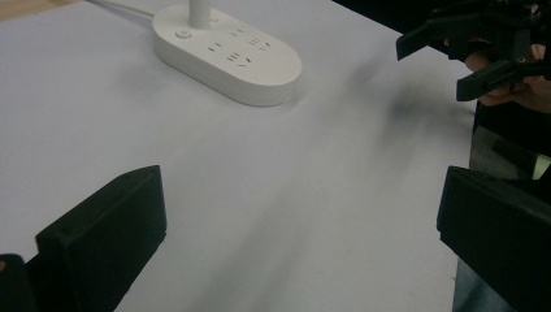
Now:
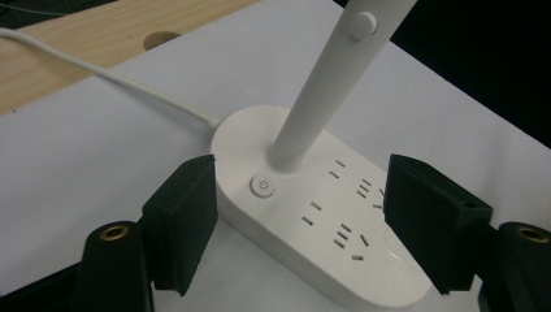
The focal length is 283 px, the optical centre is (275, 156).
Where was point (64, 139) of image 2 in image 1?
[64, 25]
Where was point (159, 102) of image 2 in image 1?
[125, 13]
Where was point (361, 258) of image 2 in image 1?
[244, 65]
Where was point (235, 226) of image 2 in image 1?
[171, 65]
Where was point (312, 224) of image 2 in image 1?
[214, 51]
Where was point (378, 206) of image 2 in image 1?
[262, 48]
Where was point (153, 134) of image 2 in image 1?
[121, 26]
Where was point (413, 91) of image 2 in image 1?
[321, 15]
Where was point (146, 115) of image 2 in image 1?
[116, 18]
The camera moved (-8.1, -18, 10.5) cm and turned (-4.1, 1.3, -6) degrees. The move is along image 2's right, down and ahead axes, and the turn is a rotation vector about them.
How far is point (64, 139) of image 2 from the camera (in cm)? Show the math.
In image 1: (64, 25)
Lens distortion: small
Corrected for the turn = (64, 25) rotated by (4.1, -1.3, 6) degrees = (62, -26)
Shift in y = -26 - 139 = -165 px
Pixels from centre = -26 - 156 = -182 px
Depth = (focal length * move down - pixels from centre * move ahead) / shift = (283 * (-18) - (-182) * 10.5) / (-165) = (-5094 - (-1911)) / (-165) = -3183 / (-165) = 19.3 cm
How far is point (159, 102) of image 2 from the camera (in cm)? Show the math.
In image 1: (125, 13)
Lens distortion: small
Corrected for the turn = (125, 13) rotated by (4.1, -1.3, 6) degrees = (128, -32)
Shift in y = -32 - 102 = -134 px
Pixels from centre = -32 - 156 = -188 px
Depth = (focal length * move down - pixels from centre * move ahead) / shift = (283 * (-18) - (-188) * 10.5) / (-134) = (-5094 - (-1974)) / (-134) = -3120 / (-134) = 23.3 cm
